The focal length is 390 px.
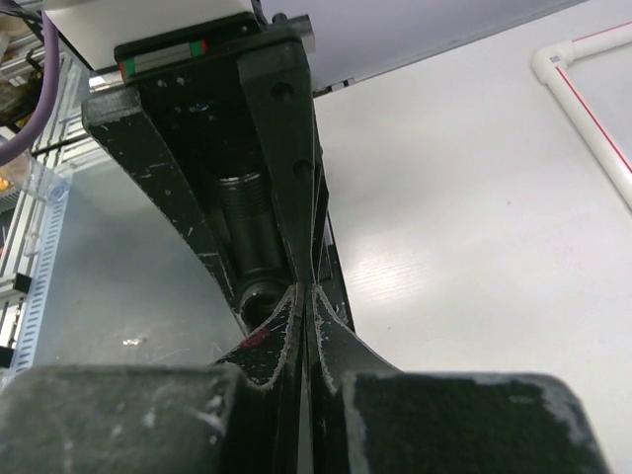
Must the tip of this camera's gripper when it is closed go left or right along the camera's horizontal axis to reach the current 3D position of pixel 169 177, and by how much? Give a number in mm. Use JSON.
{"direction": "left", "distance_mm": 50}

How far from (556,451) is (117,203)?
2.410ft

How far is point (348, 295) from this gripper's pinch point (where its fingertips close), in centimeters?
33.0

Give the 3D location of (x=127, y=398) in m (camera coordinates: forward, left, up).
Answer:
(0.033, 0.016, -0.013)

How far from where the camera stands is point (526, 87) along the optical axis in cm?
53.8

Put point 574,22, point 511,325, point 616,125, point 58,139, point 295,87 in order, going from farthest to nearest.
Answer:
point 58,139
point 574,22
point 616,125
point 511,325
point 295,87

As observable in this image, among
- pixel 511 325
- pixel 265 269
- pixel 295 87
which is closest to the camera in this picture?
pixel 295 87

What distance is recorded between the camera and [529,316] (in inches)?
15.93

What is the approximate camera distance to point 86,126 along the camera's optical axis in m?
0.120

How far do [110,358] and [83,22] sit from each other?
51.0 centimetres

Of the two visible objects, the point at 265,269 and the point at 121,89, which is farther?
the point at 265,269

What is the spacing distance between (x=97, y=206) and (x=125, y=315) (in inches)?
9.37

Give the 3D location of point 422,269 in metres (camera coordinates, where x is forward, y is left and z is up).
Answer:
(0.462, -0.127, -0.034)

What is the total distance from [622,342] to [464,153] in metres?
0.279

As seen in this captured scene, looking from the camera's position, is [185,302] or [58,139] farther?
[58,139]

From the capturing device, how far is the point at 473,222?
471 mm

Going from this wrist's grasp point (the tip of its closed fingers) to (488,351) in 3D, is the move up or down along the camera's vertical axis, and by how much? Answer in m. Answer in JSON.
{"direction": "down", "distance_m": 0.095}

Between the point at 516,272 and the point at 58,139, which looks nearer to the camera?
the point at 516,272

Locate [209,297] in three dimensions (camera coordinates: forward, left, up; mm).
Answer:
(523, 143, -78)

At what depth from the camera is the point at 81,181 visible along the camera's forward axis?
72.3 centimetres

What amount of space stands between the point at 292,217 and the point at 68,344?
552 mm

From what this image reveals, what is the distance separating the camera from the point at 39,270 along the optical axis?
642mm

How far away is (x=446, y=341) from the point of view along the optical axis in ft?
1.368

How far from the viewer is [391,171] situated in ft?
1.770

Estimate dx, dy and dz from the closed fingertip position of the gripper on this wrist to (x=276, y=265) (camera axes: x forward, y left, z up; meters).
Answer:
(0.007, 0.012, 0.010)

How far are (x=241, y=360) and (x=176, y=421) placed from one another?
1.90 inches

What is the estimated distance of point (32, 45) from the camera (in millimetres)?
1007
